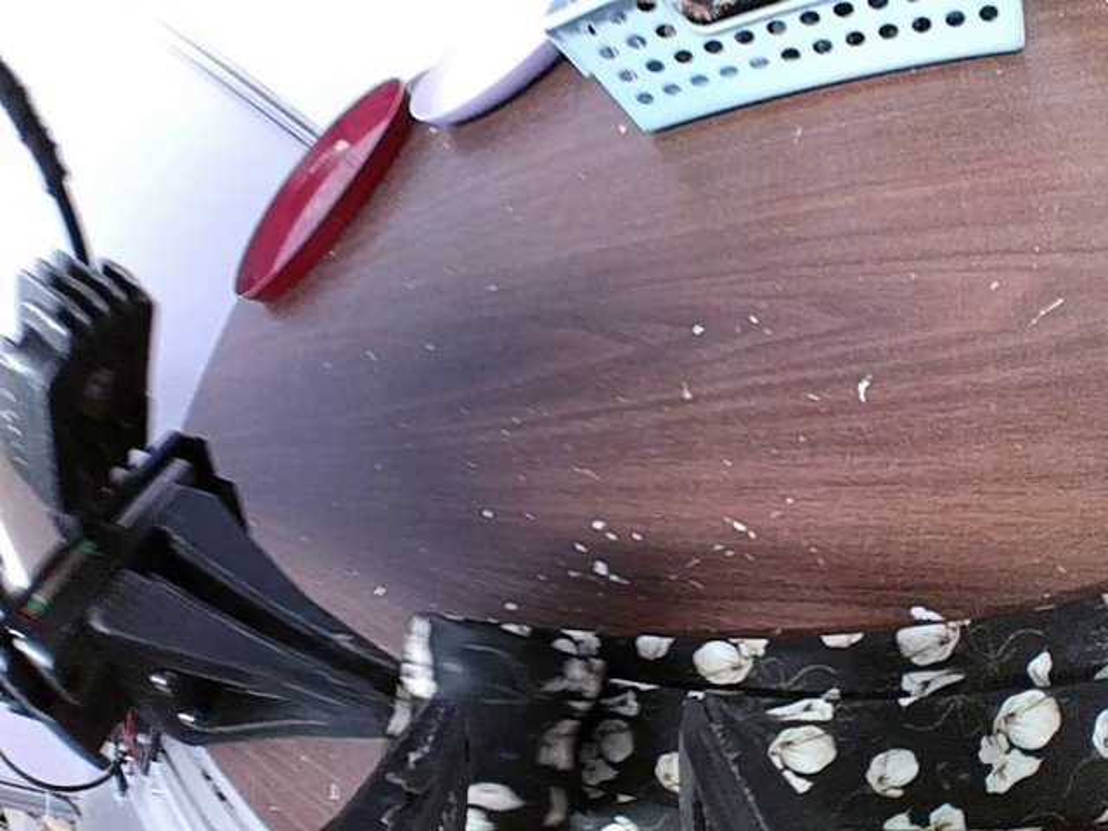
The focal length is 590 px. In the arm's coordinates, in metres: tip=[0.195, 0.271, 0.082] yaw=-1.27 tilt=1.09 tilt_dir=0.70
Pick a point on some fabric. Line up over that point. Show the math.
Fabric: pixel (947, 726)
Where the gripper would land: (734, 720)
Offset right in the image ≈ 0.058 m
Offset up in the image ≈ -0.011 m
Image right, in the arm's axes = (cos(yaw), sin(yaw)) = (cos(-1.27), sin(-1.27)) = (0.296, -0.955)
Image up, in the arm's axes = (-sin(yaw), cos(yaw)) = (0.955, 0.296)
Move = offset right * image right + offset up * image up = 0.058 * (0.296, -0.955) + (-0.011) * (0.955, 0.296) = (0.007, -0.059) m
Target = tip + move = (0.195, 0.271) + (0.007, -0.059) = (0.202, 0.212) m
Distance to move = sqrt(0.007^2 + (-0.059)^2) = 0.059 m
Lined up before the move (within 0.02 m)? 0.059 >= 0.02, so no
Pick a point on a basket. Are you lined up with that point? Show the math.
Basket: pixel (676, 70)
Where the gripper would land: (734, 720)
Offset right in the image ≈ 0.036 m (measured in the arm's xy plane; from this camera angle, the point appears left of the landing spot)
Offset up in the image ≈ 0.248 m
Image right, in the arm's axes = (cos(yaw), sin(yaw)) = (cos(-1.27), sin(-1.27)) = (0.296, -0.955)
Image up, in the arm's axes = (-sin(yaw), cos(yaw)) = (0.955, 0.296)
Move = offset right * image right + offset up * image up = 0.036 * (0.296, -0.955) + 0.248 * (0.955, 0.296) = (0.247, 0.039) m
Target = tip + move = (0.195, 0.271) + (0.247, 0.039) = (0.442, 0.310) m
Distance to move = sqrt(0.247^2 + 0.039^2) = 0.250 m
Lined up (within 0.02 m)? 0.250 >= 0.02, so no
